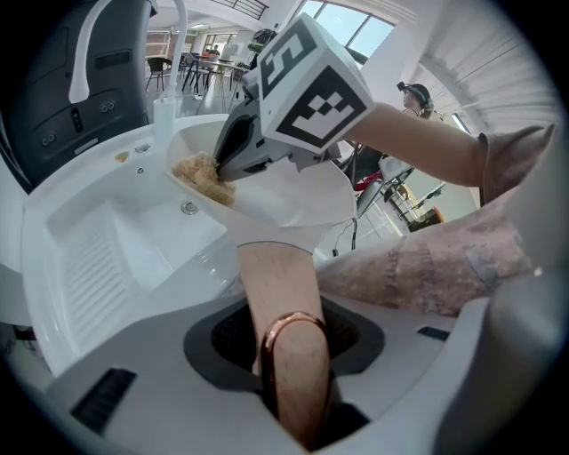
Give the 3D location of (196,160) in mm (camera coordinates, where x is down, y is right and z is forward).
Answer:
(-79, -105, 135)

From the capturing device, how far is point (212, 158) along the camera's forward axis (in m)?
0.152

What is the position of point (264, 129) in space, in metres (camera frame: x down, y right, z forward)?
(-0.059, -0.012, 0.070)

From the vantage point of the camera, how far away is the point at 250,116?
117 mm

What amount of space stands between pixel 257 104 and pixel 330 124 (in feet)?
0.296

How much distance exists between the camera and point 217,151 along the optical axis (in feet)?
0.504

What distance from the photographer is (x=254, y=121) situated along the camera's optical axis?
0.116 metres

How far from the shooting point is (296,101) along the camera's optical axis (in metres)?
0.055

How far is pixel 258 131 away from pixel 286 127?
2.46 inches

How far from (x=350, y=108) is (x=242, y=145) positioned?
0.111 metres

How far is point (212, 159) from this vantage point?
0.495 feet

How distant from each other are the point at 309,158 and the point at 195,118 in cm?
45.7

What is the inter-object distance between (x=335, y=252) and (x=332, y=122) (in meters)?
1.664

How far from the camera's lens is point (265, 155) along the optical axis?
0.383 feet

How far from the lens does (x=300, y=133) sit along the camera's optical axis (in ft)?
0.252

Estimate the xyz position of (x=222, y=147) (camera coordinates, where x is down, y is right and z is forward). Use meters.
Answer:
(-0.101, -0.079, 0.149)

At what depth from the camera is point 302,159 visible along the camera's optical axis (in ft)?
0.425
